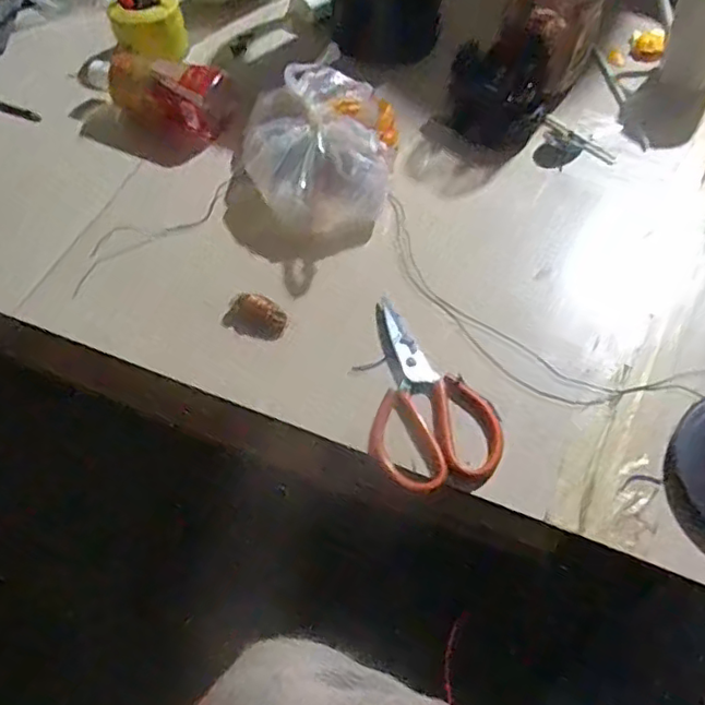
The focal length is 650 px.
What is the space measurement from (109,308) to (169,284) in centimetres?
6.5

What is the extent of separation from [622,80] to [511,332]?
1.275 ft

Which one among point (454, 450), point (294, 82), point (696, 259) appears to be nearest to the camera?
point (454, 450)

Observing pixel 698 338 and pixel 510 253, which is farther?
pixel 510 253

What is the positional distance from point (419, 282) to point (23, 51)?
25.85 inches

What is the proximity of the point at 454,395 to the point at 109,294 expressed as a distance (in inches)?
14.26

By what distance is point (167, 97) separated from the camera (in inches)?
28.96

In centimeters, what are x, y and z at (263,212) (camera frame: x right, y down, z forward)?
(-9.3, -14.6, 67.7)

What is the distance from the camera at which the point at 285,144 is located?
67.4cm

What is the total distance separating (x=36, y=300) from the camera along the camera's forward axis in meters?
0.660

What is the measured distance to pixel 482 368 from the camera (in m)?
0.585

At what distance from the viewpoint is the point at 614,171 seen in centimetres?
70.1

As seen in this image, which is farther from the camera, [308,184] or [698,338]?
[308,184]

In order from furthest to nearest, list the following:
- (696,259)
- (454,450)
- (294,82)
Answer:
(294,82) > (696,259) > (454,450)

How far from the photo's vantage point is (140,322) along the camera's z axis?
0.649 metres

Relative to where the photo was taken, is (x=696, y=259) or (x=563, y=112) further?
(x=563, y=112)

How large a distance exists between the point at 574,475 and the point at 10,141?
0.738m

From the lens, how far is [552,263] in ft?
2.117

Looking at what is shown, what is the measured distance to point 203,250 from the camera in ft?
2.207

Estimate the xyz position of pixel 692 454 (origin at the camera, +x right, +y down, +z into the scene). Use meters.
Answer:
(0.276, 0.083, 0.527)

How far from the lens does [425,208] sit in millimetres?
692

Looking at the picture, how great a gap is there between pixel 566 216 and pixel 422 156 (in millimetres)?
175

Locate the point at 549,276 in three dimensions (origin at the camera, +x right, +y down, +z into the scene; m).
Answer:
(0.194, -0.075, 0.639)
